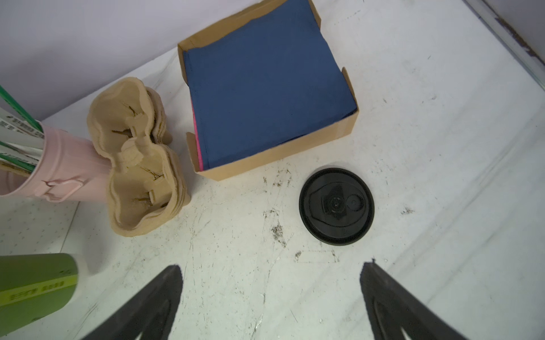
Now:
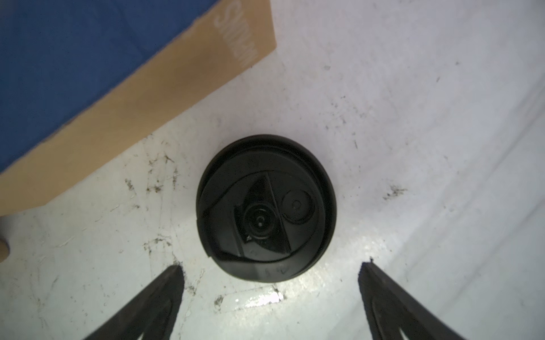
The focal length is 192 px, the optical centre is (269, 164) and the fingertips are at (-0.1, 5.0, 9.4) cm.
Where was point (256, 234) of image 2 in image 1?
[333, 209]
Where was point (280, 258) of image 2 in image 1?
[343, 226]
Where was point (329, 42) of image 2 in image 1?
[376, 135]
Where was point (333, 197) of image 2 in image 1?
[373, 205]
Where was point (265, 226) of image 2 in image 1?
[338, 207]
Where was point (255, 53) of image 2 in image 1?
[342, 134]
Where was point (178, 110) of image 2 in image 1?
[298, 151]
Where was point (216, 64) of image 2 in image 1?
[328, 135]
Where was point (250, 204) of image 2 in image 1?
[332, 195]
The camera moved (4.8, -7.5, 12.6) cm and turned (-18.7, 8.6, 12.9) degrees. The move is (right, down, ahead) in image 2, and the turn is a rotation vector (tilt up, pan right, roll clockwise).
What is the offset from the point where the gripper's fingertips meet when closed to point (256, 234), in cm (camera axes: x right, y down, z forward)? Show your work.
Match in image 1: (333, 209)
Lens distortion: small
Without the rotation = (333, 209) rotated by (18.7, -8.6, -12.9) degrees = (303, 134)
Disparity in y = 134 - 234 = -100 px
Pixels from centre = 134 - 164 = -30 px
Depth = (focal length * move down - pixels from centre * move ahead) / disparity = (192 * (-7.5) - (-30) * 12.6) / (-100) = (-1440 - (-378)) / (-100) = -1062 / (-100) = 10.6 cm
Right of the camera ~ -0.7 cm
Down from the camera ~ 3.6 cm
Offset = (right, down, depth) - fingertips = (-0.7, 3.6, 10.6) - (-0.1, 5.0, 9.4) = (-0.6, -1.4, 1.2) cm
Would closing now pinch that exact spot? no
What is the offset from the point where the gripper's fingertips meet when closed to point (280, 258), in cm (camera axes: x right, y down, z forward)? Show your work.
Match in image 1: (343, 226)
Lens distortion: small
Without the rotation = (343, 226) rotated by (18.7, -8.6, -12.9) degrees = (314, 147)
Disparity in y = 147 - 258 = -111 px
Pixels from centre = 147 - 164 = -17 px
Depth = (focal length * move down - pixels from centre * move ahead) / disparity = (192 * (-7.5) - (-17) * 12.6) / (-111) = (-1440 - (-214.2)) / (-111) = -1225.8 / (-111) = 11.0 cm
Right of the camera ~ 0.6 cm
Down from the camera ~ 5.1 cm
Offset = (right, down, depth) - fingertips = (0.6, 5.1, 11.0) - (-0.1, 5.0, 9.4) = (0.7, 0.1, 1.6) cm
Would closing now pinch that exact spot? maybe
